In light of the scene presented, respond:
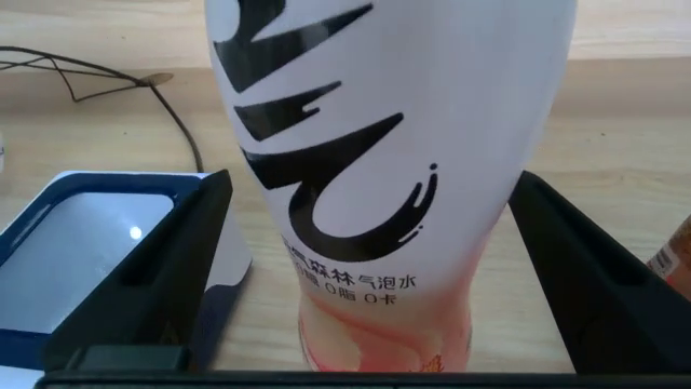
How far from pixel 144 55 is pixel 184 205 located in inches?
19.53

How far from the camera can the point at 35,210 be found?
16.9 centimetres

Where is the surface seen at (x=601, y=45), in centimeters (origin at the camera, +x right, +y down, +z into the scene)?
(27.3, -15.8, 37.1)

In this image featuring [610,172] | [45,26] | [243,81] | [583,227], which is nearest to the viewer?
[243,81]

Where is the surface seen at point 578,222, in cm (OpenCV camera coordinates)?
(6.2, 0.7, 9.3)

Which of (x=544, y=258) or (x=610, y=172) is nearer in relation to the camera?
(x=544, y=258)

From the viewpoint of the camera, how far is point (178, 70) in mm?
477

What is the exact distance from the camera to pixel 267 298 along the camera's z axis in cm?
20.1

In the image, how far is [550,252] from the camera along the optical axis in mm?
96

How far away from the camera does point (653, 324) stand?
66 millimetres

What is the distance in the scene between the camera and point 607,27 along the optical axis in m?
0.360

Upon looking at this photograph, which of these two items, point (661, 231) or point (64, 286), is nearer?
point (64, 286)

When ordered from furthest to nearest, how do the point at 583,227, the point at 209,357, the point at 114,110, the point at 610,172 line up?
1. the point at 114,110
2. the point at 610,172
3. the point at 209,357
4. the point at 583,227

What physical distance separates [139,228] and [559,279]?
0.524ft

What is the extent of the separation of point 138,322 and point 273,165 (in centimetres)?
4.0

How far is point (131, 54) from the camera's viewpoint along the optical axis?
0.493 metres

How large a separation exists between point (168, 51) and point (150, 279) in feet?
1.621

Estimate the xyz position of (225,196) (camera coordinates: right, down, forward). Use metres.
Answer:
(-0.039, 0.000, 0.116)

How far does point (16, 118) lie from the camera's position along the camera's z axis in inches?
16.19

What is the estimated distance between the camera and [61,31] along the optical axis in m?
0.487

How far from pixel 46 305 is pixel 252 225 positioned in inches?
4.84

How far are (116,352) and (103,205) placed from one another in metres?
0.131

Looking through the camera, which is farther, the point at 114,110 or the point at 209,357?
the point at 114,110
